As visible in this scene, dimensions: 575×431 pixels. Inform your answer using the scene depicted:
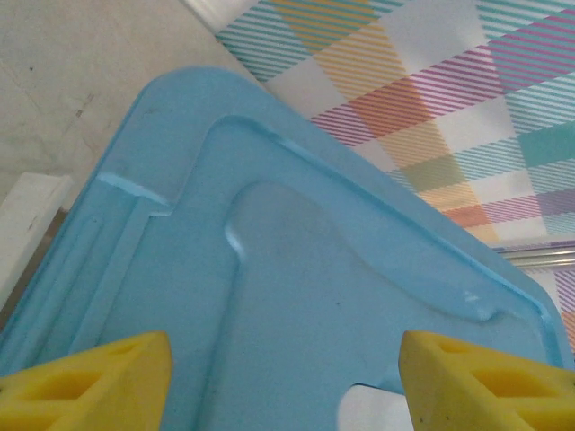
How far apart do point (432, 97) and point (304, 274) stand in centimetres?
39.9

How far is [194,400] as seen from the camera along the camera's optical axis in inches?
4.53

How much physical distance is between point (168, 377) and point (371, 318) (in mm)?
116

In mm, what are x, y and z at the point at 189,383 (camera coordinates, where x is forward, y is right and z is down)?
(115, -31, 55)

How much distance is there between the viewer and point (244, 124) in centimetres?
14.7

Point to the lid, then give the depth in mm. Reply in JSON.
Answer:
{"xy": [296, 260], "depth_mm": 156}

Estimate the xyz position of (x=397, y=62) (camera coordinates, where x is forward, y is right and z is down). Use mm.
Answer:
(420, 138, -185)

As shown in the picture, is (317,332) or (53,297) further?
(317,332)

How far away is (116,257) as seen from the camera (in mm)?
102

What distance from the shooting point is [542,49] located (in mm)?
380

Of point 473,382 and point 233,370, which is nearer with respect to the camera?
point 473,382

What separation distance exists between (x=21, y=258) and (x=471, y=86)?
48.9 cm

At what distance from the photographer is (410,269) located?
206 mm

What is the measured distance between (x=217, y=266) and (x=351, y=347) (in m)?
0.080

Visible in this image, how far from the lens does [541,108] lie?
0.445 m

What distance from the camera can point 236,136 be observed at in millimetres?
145

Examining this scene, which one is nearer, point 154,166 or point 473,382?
point 473,382

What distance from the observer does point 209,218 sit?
0.132 metres
